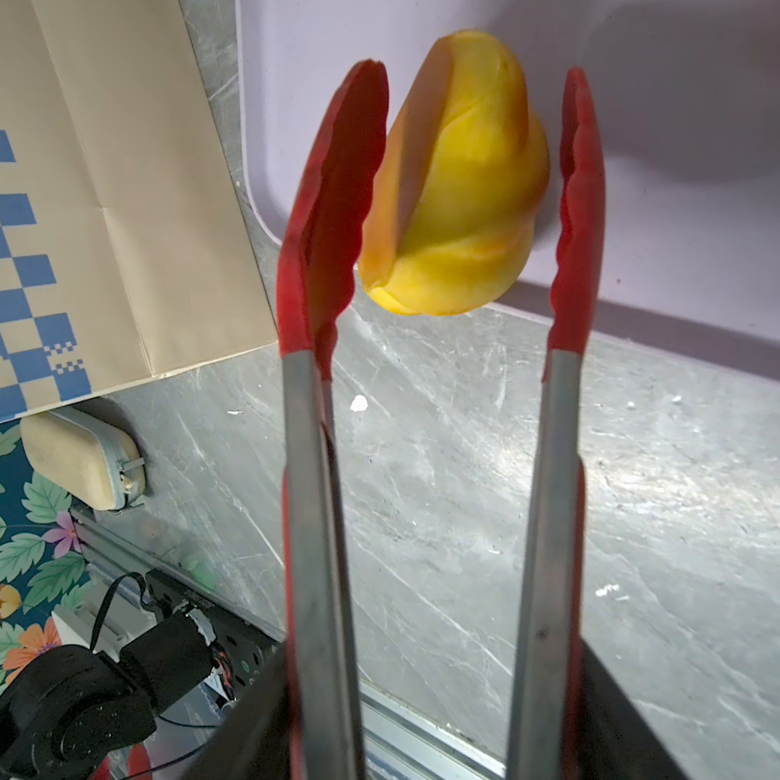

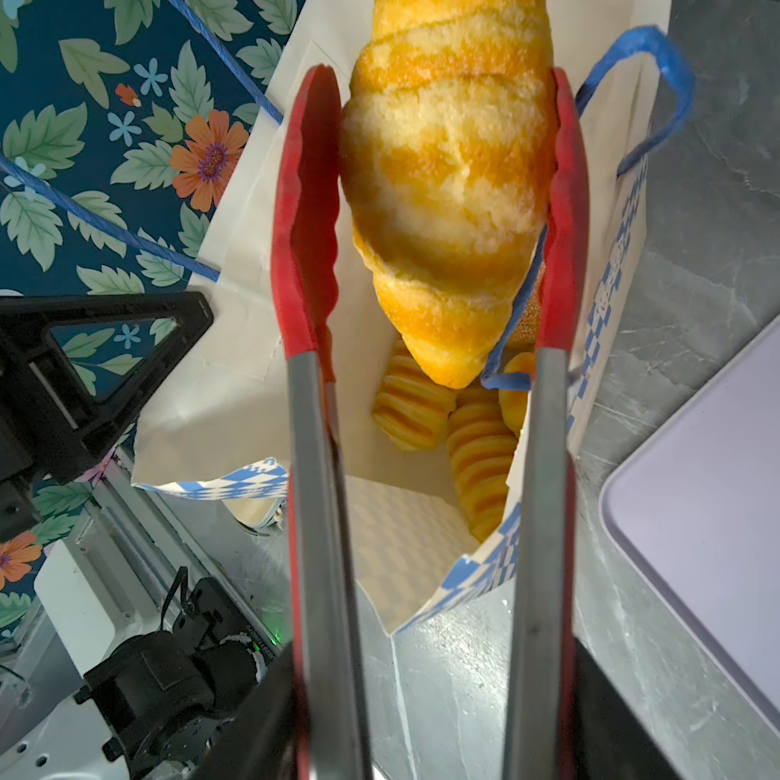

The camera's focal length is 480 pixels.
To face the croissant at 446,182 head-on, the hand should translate 0.006 m to the right and 0.077 m up.
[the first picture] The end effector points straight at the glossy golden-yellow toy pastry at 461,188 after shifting 0.010 m to the right and 0.074 m up.
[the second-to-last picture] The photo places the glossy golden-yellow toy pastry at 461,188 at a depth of 0.132 m.
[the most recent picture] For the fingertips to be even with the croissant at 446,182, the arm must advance 0.062 m.
